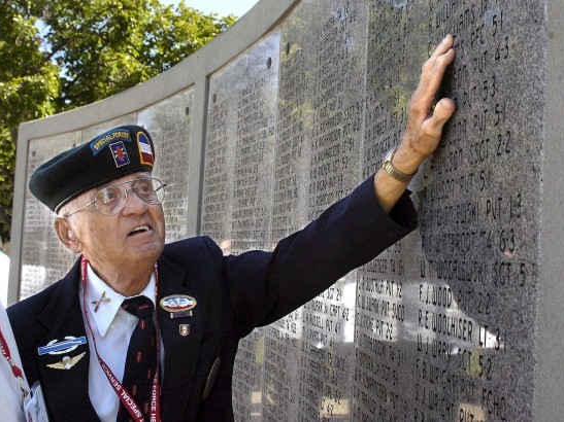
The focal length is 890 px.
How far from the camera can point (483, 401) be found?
7.81ft

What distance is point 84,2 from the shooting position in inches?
674

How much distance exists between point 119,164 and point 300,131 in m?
1.79

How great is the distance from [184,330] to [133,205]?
45cm

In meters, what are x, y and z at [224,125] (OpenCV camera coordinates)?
(-0.42, -0.62, 6.46)

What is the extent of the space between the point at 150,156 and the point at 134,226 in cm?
33

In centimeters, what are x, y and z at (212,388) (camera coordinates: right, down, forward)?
(-23, 60, 301)

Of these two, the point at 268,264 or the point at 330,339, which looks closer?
the point at 268,264

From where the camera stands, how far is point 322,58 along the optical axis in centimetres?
451

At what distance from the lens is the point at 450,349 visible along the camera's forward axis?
2631 mm

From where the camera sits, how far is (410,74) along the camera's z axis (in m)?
3.13

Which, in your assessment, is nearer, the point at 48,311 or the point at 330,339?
the point at 48,311

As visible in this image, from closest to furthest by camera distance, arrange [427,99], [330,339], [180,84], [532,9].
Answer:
1. [532,9]
2. [427,99]
3. [330,339]
4. [180,84]

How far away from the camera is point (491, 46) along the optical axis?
2.45m

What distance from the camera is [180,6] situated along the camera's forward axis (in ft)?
63.7

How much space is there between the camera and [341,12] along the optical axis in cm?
422

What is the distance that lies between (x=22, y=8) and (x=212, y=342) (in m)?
15.4

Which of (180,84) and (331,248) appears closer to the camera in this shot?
(331,248)

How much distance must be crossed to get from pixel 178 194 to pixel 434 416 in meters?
5.11

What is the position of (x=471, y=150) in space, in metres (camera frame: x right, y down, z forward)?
(0.54, -0.17, 2.53)

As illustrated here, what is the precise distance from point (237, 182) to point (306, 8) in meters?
1.48

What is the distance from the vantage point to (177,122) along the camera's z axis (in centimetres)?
782

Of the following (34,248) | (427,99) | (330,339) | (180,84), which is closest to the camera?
(427,99)
